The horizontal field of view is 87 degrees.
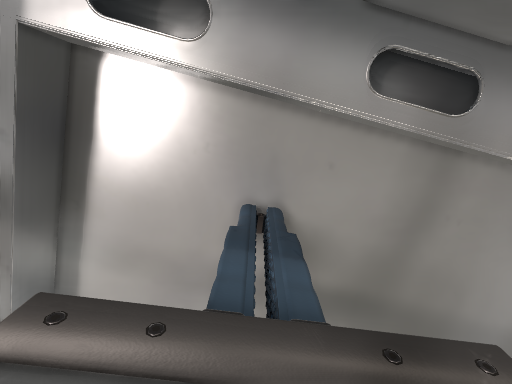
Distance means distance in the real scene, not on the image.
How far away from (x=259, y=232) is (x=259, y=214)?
0.01m

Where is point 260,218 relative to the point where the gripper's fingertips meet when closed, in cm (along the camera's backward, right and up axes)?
(0.9, 0.0, 0.2)

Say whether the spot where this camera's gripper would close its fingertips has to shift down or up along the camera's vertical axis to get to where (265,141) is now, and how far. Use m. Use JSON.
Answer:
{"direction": "up", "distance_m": 0.057}

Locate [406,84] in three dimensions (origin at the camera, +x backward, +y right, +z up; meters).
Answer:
(-0.180, 0.100, 0.071)

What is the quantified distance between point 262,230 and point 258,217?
0.036 ft

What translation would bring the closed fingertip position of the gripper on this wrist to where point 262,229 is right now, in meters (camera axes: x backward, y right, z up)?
(0.006, 0.002, -0.006)

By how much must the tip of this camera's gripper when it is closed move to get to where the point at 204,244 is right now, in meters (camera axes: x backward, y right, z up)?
(-0.006, -0.043, -0.019)

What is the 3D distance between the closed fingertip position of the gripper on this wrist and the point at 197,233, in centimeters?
5.0

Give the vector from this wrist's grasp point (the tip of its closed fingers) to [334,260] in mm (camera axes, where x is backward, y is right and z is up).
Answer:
(-9, 59, -33)

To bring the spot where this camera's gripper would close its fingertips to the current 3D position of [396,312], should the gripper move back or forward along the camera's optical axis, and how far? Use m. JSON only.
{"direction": "forward", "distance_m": 0.021}

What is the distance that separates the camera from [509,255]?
213 millimetres

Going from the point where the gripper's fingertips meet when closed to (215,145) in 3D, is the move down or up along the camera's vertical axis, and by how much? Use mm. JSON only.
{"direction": "up", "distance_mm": 55}

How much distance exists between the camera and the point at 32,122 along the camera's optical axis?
0.16m

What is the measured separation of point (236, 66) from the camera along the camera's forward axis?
14.0cm

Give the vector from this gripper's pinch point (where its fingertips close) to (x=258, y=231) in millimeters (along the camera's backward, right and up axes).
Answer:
(6, -1, -7)

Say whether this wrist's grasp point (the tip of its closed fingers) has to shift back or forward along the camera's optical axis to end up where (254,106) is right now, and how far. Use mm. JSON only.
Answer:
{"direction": "back", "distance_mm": 22}

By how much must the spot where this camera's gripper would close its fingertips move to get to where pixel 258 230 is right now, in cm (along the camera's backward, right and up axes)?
(0.7, -0.1, -0.7)

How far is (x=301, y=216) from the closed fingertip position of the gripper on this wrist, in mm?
32

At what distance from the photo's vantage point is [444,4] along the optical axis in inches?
4.62
